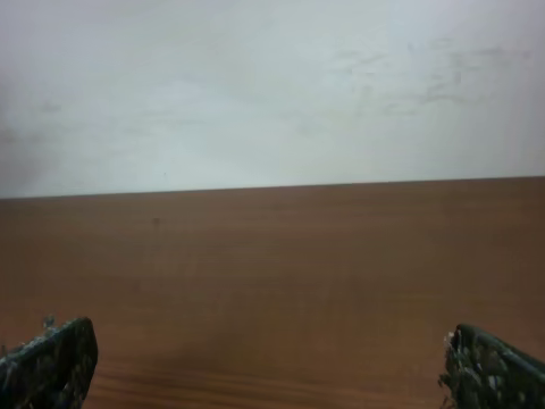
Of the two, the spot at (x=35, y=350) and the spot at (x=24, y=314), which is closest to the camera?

The spot at (x=35, y=350).

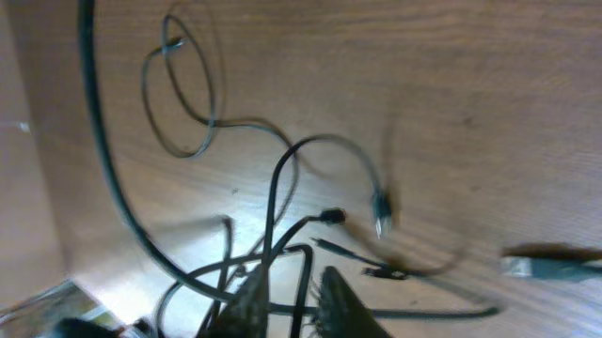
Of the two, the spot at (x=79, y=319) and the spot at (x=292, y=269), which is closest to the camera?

The spot at (x=292, y=269).

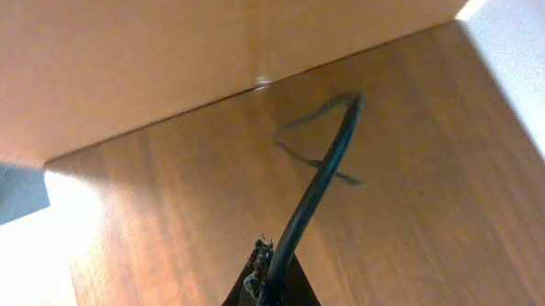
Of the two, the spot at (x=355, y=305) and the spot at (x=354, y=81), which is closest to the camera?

The spot at (x=355, y=305).

